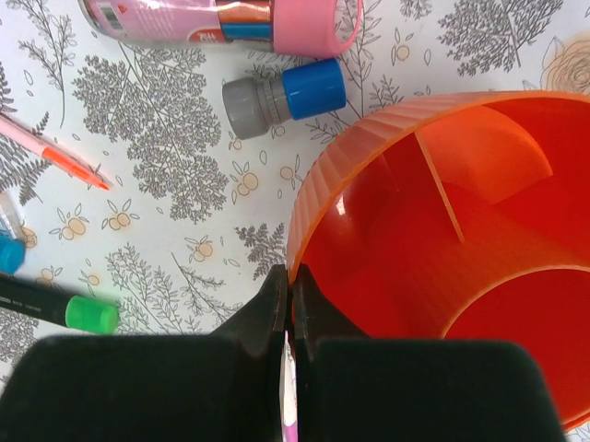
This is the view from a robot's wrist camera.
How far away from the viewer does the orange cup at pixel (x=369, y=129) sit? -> The orange cup at pixel (x=369, y=129) has a depth from the camera of 5.8 inches.
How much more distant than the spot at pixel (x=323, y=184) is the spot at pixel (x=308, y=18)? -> The spot at pixel (x=308, y=18) is more remote from the camera than the spot at pixel (x=323, y=184) by 1.3 inches.
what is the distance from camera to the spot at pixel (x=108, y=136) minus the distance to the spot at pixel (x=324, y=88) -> Taking the spot at pixel (x=324, y=88) as the reference, the spot at pixel (x=108, y=136) is farther away by 1.7 inches.
